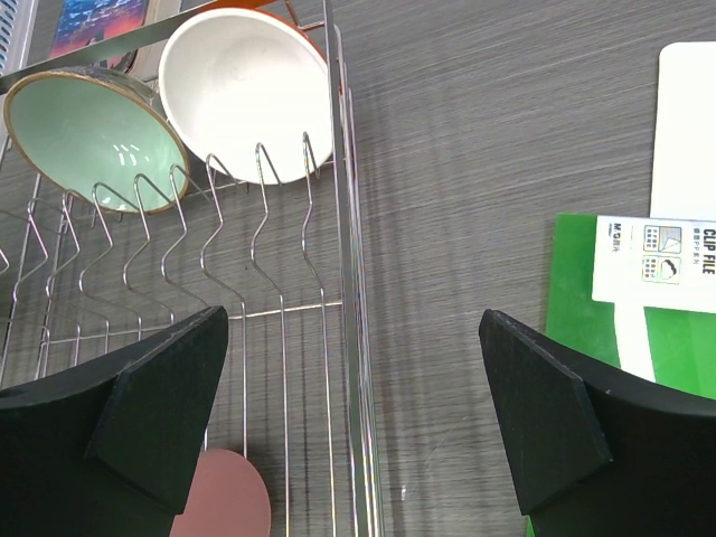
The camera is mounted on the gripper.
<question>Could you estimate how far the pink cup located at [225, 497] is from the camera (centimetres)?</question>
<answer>approximately 24.8 centimetres</answer>
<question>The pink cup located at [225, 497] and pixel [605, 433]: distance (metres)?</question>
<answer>approximately 0.235 metres</answer>
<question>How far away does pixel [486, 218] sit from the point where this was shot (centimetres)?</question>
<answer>approximately 30.3 centimetres</answer>
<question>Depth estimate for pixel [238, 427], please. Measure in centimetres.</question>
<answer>approximately 31.3 centimetres</answer>
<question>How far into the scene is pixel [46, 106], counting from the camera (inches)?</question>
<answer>approximately 11.3 inches</answer>
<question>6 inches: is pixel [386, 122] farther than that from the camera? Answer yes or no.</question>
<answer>yes</answer>
